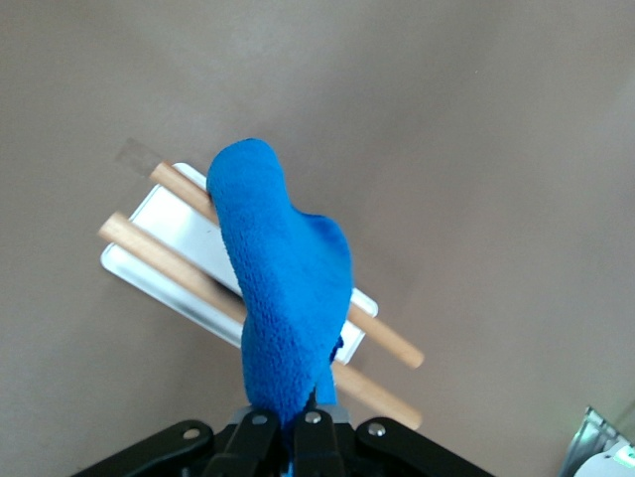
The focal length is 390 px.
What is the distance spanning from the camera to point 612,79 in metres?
0.552

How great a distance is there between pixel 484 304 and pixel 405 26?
0.330 m

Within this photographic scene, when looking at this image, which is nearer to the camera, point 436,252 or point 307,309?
point 307,309

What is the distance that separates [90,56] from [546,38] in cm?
53.1

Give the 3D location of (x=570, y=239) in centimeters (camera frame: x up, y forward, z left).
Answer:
(0.4, 51.9, -33.9)

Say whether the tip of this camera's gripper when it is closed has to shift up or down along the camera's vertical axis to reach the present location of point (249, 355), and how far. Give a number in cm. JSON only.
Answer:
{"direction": "up", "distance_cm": 2.0}

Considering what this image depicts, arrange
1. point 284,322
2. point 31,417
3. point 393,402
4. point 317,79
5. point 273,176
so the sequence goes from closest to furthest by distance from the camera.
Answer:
point 284,322 < point 273,176 < point 393,402 < point 31,417 < point 317,79

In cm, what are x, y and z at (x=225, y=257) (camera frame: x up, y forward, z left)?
(-1.3, 34.4, 8.5)

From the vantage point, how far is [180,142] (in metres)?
0.329

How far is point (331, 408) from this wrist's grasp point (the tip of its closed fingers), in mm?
37

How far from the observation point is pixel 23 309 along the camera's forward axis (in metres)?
0.287

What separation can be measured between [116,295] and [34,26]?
21.4cm

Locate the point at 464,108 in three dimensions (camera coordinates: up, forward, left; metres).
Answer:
(0.157, 0.448, -0.169)

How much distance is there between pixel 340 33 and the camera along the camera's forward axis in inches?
15.22

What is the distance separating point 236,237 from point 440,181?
1.052 feet

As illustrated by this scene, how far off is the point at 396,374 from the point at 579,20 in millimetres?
535

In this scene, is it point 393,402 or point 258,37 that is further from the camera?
point 258,37

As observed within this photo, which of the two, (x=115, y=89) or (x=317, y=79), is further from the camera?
(x=317, y=79)

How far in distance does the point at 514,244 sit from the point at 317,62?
321 millimetres

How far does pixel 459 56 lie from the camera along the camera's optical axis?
0.445m

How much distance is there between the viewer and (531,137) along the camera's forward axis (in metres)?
0.490

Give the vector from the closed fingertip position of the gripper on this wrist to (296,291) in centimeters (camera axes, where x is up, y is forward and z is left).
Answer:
(4.1, 0.1, 0.0)

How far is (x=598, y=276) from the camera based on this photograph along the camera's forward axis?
0.542 m

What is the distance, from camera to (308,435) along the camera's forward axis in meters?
0.108

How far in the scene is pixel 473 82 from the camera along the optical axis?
0.453 metres

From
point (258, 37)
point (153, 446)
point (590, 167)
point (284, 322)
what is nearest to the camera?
point (153, 446)

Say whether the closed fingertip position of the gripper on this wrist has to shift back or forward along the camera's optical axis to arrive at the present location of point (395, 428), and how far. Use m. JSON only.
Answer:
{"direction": "back", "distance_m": 0.054}
